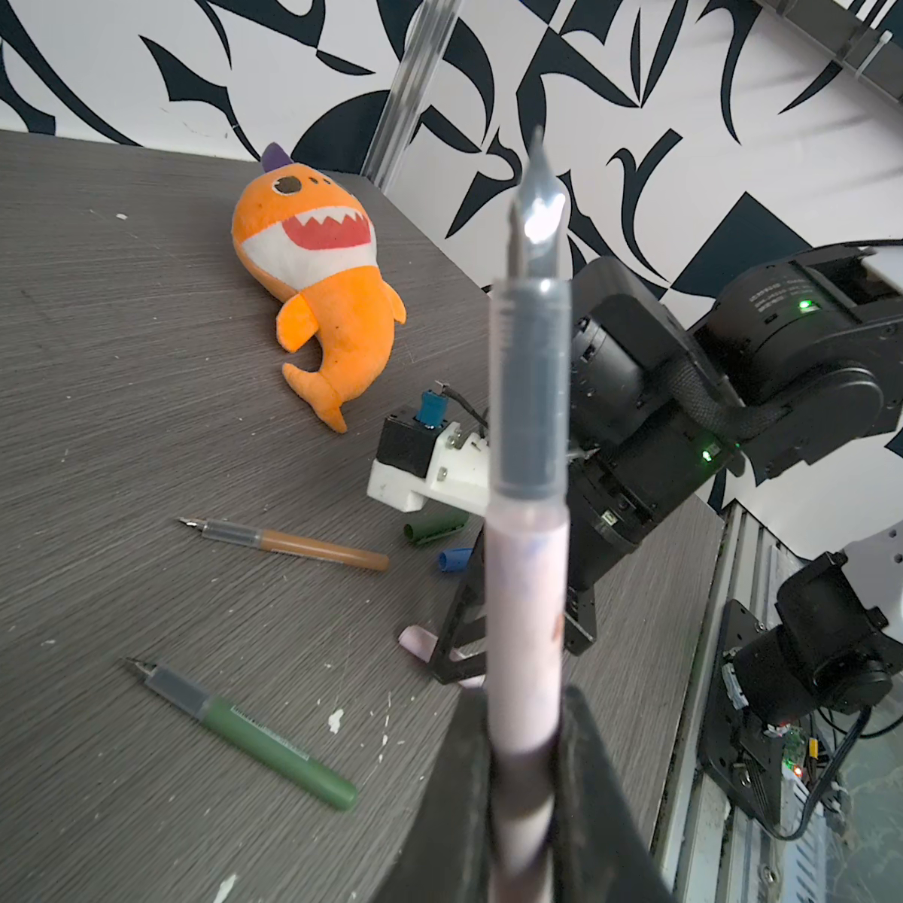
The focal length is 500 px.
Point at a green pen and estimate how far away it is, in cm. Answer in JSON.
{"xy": [215, 712], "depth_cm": 23.5}
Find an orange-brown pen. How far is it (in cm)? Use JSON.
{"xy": [270, 540], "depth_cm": 30.2}
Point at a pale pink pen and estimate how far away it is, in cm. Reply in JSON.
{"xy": [516, 333], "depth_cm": 6.0}
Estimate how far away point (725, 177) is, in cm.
61.3
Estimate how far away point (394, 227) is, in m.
0.705
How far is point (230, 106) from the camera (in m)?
0.586
